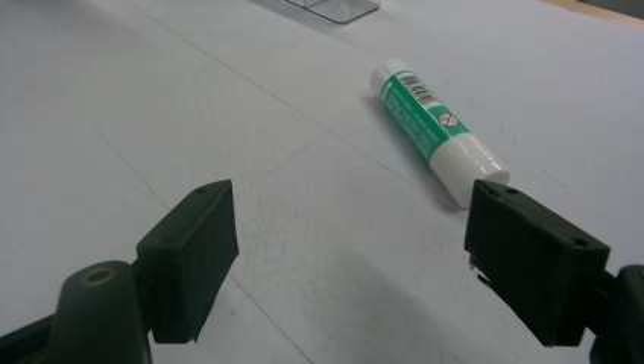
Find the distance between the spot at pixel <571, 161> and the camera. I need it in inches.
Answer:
I'd say 7.2 in.
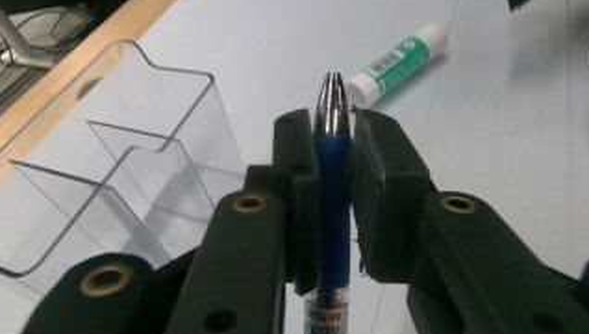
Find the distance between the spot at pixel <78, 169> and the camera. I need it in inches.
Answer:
I'd say 8.5 in.
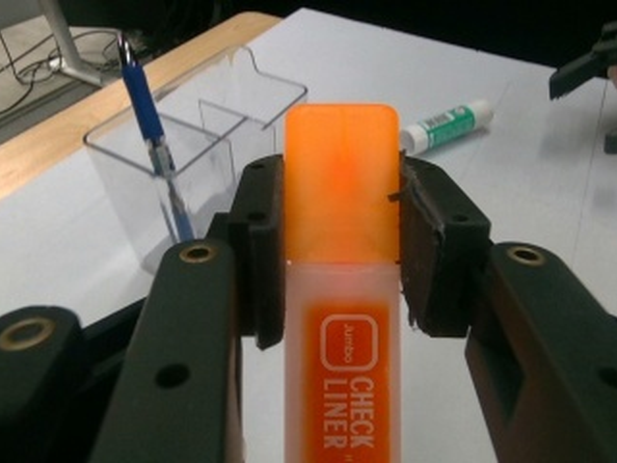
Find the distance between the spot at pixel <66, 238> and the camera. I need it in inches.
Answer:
I'd say 11.6 in.
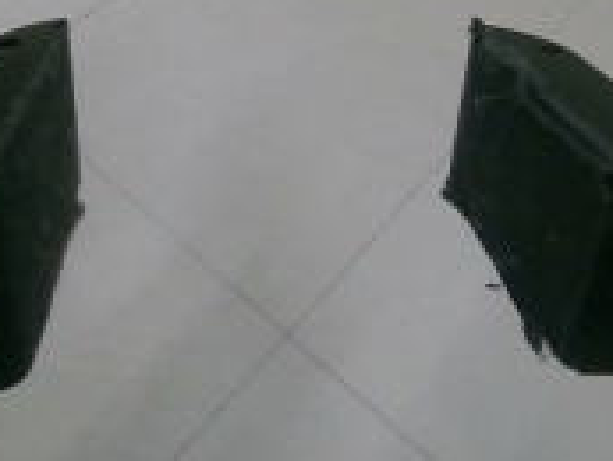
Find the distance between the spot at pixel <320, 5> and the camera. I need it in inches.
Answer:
I'd say 8.0 in.
